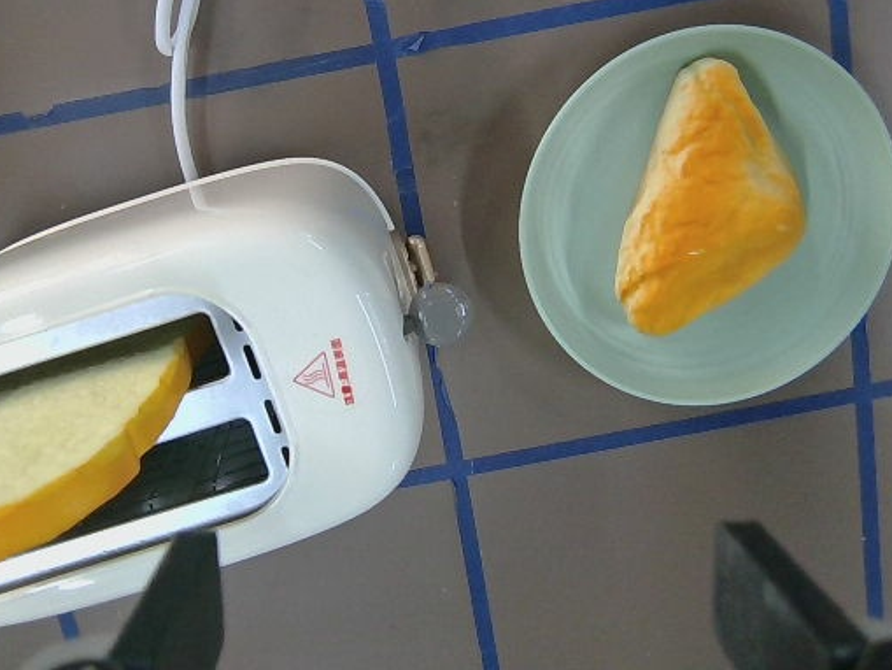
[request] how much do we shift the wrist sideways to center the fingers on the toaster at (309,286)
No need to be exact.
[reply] Best guess: 4 cm to the left.
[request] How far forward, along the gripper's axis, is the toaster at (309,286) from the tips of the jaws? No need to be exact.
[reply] Roughly 12 cm.
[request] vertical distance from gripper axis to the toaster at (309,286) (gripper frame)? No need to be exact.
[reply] Jog 3 cm up.
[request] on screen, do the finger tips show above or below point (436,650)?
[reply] In the photo, the finger tips are above point (436,650).
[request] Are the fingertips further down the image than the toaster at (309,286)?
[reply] Yes.
